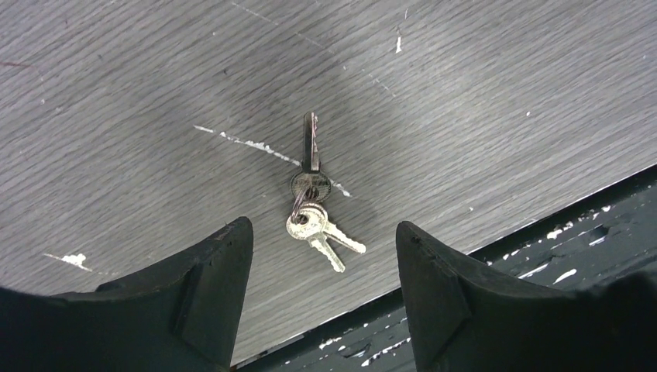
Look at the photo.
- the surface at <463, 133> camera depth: 161 mm
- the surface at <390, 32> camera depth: 144 mm
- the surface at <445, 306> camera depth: 85 mm
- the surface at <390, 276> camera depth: 184 mm
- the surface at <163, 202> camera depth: 163 mm
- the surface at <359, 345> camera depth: 197 mm
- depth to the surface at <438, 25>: 145 mm
